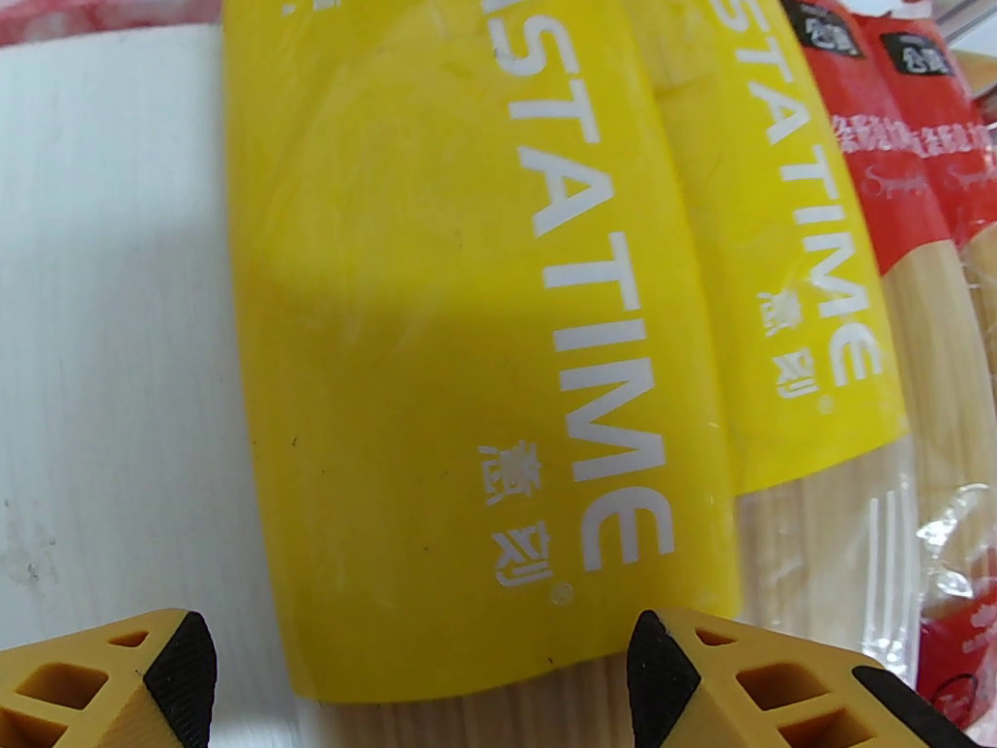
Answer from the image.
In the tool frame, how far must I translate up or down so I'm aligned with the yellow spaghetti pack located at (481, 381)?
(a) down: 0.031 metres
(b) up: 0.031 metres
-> b
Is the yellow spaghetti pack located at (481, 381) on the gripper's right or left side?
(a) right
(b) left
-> a
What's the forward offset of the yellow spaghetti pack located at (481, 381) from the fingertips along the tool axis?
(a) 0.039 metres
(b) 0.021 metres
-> b
